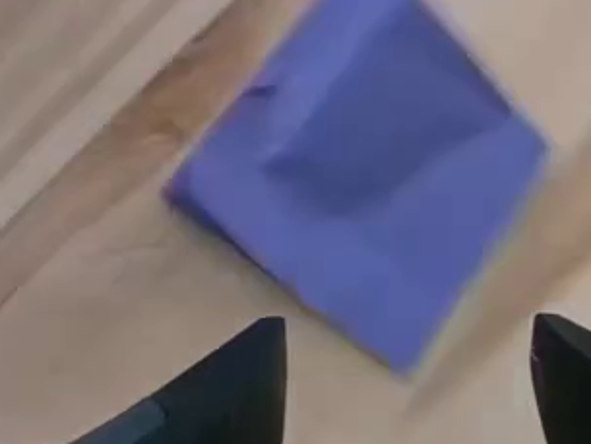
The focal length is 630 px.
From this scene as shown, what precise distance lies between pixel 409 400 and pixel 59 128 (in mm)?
109

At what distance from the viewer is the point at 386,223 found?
0.16 metres

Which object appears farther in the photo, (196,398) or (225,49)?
(225,49)

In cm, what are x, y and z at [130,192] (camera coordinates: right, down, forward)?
(-3.8, -0.7, 15.2)

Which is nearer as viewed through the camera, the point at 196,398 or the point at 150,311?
the point at 196,398

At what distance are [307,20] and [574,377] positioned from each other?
10.7 centimetres

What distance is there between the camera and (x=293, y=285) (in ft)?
0.51

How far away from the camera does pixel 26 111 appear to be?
14.8 centimetres

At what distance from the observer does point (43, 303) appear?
5.83 inches

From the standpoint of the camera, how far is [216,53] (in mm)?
156

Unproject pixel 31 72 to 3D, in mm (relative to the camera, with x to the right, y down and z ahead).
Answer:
(-59, -34, 149)

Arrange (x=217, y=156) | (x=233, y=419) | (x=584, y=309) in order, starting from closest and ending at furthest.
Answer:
(x=233, y=419) < (x=217, y=156) < (x=584, y=309)

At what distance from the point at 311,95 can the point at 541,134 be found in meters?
0.07

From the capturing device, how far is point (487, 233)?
0.17 metres

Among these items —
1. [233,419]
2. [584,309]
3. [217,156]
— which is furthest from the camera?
[584,309]

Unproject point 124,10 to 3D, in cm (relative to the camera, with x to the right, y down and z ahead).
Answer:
(-3.9, -4.9, 15.3)

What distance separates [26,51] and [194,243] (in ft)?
0.19

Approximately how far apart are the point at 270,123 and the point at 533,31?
0.08 m

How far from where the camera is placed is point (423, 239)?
0.16 m

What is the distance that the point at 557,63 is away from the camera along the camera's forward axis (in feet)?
0.57

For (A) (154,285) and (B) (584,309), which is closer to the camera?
(A) (154,285)

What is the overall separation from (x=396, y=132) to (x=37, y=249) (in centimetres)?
8.8

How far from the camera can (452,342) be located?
16.5cm
